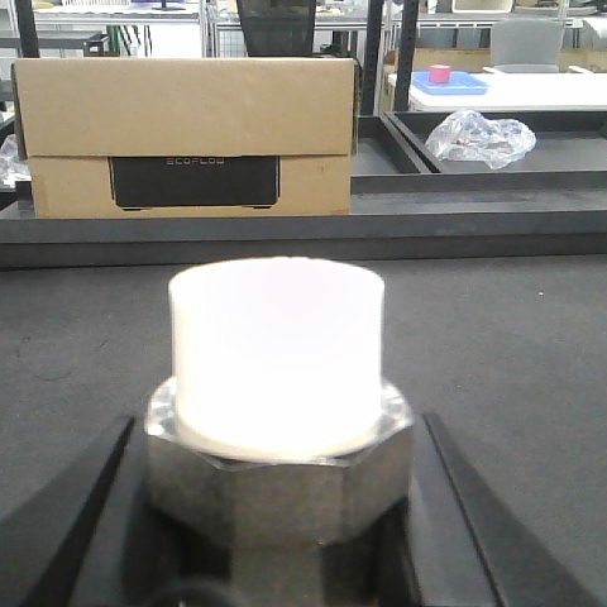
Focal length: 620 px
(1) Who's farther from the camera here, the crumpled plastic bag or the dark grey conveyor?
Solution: The crumpled plastic bag.
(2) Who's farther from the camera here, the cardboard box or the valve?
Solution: The cardboard box.
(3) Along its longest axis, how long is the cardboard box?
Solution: 18.6 in.
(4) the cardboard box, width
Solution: 8.6 in.
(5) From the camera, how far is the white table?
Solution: 83.9 in.
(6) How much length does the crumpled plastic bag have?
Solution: 8.7 in.
